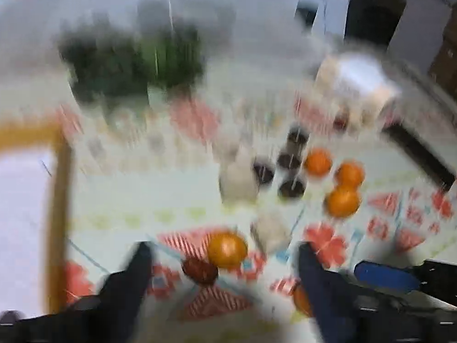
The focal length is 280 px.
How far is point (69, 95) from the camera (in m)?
0.357
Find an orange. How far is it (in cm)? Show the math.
Location: (343, 201)
Edges: (342, 185), (342, 218)
Span in the image = 218 - 185 = 33 px
Physical span ≈ 3.4 cm
Distance from the camera = focal length · physical span / span in the image = 280 · 3.4 / 33 = 28.8 cm
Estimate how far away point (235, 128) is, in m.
0.363
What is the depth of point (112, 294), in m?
0.082
